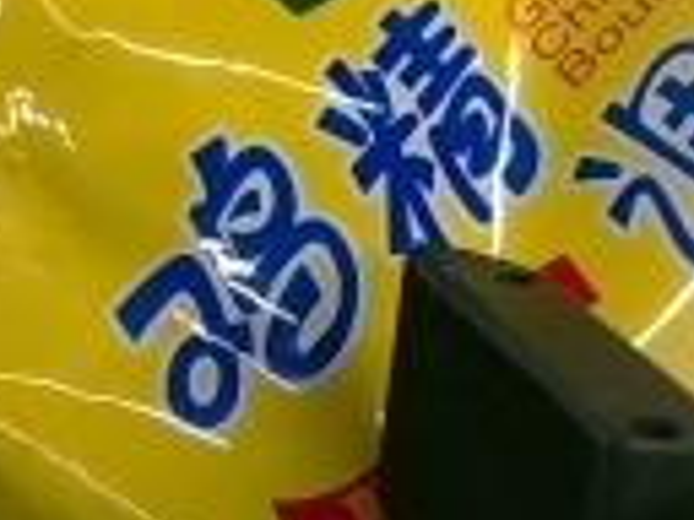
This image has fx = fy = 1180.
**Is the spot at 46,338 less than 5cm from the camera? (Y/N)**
N

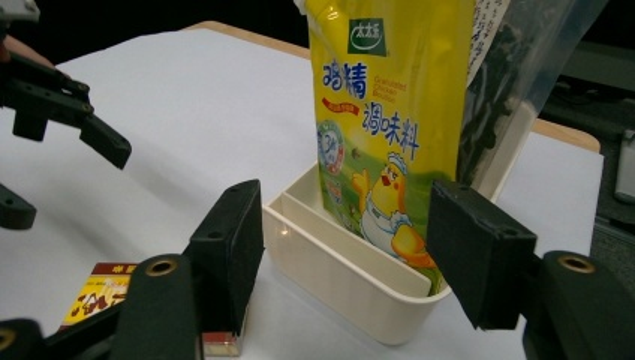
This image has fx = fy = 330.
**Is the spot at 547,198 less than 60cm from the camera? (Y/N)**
Y

